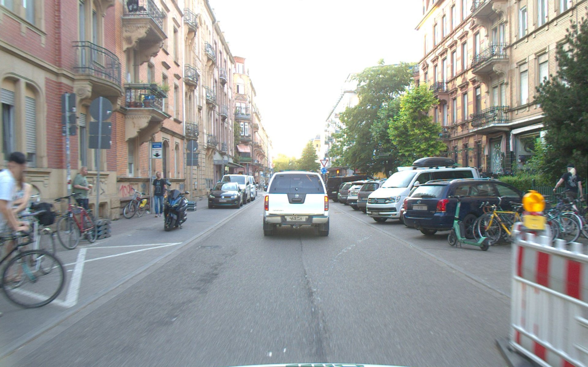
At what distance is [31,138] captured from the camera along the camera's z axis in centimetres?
1320

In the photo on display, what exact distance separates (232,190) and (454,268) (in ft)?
66.1

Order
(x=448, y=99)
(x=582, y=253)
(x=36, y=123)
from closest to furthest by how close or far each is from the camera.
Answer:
(x=582, y=253)
(x=36, y=123)
(x=448, y=99)

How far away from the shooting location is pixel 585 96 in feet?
51.8

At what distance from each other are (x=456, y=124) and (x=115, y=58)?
28550 mm

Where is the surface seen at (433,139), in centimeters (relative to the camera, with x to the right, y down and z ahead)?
(971, -283, 3573)

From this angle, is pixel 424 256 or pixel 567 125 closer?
pixel 424 256

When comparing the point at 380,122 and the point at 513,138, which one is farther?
the point at 380,122

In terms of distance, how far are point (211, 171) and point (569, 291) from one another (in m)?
41.9

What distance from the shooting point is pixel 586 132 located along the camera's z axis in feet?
50.7

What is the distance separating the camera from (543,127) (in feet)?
62.5

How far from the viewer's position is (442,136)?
4063cm

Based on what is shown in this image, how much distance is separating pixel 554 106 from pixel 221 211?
1504 centimetres

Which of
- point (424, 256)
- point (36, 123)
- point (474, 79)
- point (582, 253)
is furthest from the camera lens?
point (474, 79)

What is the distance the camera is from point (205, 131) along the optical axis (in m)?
39.6

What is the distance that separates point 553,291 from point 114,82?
1786 centimetres

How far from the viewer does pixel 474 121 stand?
115 feet

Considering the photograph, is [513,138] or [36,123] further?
[513,138]

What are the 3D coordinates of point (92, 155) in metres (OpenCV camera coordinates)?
(-6.92, -0.80, 16.55)

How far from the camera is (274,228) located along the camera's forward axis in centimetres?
1426

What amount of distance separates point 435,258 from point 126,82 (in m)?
15.1

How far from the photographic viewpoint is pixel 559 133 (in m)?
16.7

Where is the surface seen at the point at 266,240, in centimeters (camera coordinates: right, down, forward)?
(-83, 149, 1282)
